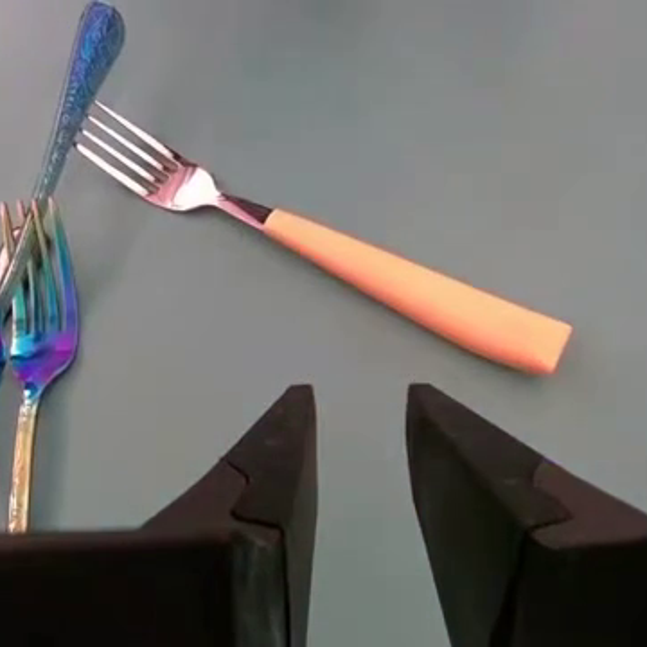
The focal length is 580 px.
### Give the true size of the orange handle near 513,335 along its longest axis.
Approximately 10.4 cm.

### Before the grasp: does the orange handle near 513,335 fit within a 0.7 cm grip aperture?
no

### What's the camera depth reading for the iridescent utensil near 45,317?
About 21.2 cm.

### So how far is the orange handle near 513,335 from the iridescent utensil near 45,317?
Looks like 16.3 cm.

